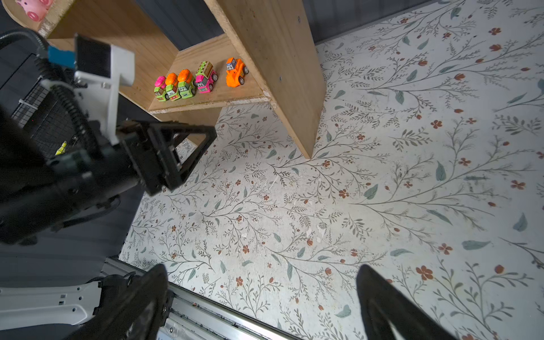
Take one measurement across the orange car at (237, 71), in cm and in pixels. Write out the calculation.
Real size ~ 4.6 cm
Edge pixels: (237, 59), (237, 86)
Size in pixels = 86 - 59 = 27 px
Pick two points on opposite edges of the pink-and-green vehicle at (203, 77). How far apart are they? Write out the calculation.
Real size ~ 4.4 cm
Edge pixels: (195, 81), (215, 72)
Size in pixels = sqrt((215 - 195)**2 + (81 - 72)**2) = 22 px
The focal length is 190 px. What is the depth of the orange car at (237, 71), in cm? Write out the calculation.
Depth = focal length * real size / size in pixels = 190 * 4.6 / 27 = 32.4 cm
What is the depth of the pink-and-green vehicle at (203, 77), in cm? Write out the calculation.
Depth = focal length * real size / size in pixels = 190 * 4.4 / 22 = 38.0 cm
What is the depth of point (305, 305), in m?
0.349
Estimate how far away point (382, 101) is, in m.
0.428
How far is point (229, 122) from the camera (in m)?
0.667
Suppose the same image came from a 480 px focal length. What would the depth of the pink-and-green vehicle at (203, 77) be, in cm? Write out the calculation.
Depth = focal length * real size / size in pixels = 480 * 4.4 / 22 = 96.0 cm
